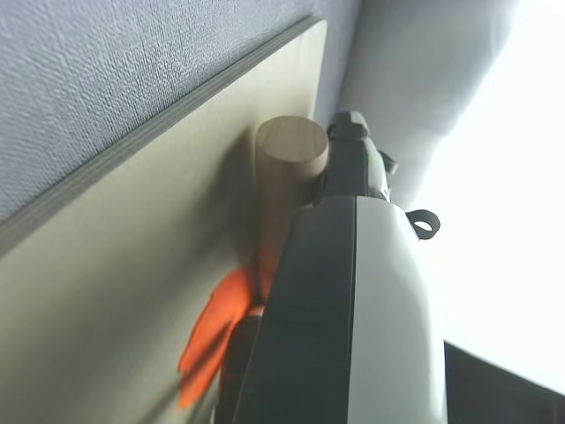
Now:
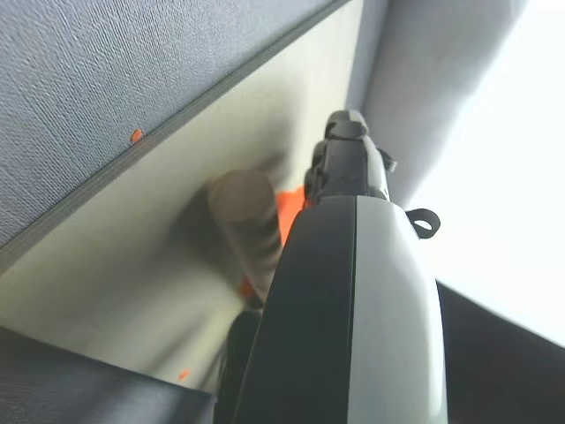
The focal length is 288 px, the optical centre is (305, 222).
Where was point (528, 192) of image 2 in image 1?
[505, 234]
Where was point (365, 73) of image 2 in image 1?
[329, 113]
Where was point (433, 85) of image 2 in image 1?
[405, 125]
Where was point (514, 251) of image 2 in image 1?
[491, 291]
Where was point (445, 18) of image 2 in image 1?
[416, 55]
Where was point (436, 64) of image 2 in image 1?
[407, 104]
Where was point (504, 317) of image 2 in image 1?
[482, 354]
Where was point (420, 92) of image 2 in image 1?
[390, 133]
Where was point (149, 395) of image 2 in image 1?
out of view
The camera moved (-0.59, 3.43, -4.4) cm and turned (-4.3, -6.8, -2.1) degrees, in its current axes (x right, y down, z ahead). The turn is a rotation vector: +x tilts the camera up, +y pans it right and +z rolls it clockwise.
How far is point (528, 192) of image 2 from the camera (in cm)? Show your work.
In image 1: (505, 234)
Lens distortion: too large to triangulate
Estimated depth ≈ 31.9 cm
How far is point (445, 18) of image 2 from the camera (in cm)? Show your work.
In image 1: (416, 55)
Lens distortion: too large to triangulate
Estimated depth ≈ 22.8 cm
